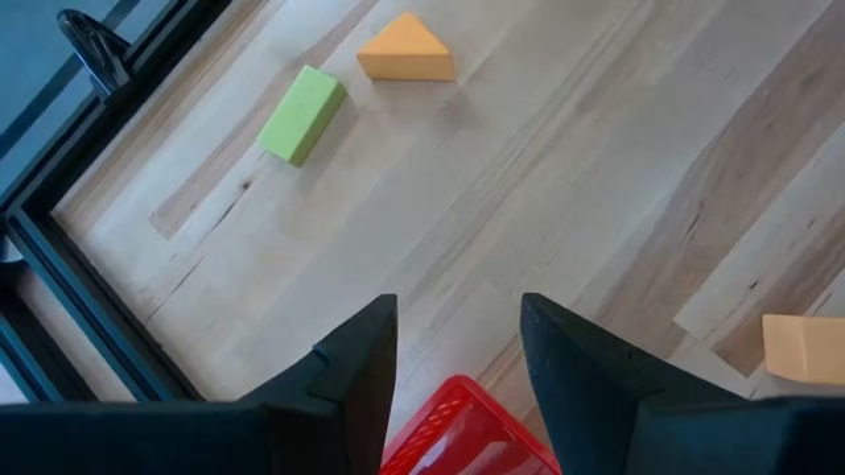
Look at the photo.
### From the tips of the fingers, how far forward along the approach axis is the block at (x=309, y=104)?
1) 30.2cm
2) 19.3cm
2

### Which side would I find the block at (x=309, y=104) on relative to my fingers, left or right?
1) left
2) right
1

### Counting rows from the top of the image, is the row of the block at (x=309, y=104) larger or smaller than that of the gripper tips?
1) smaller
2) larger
1

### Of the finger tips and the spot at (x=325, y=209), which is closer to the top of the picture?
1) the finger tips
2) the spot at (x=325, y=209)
2

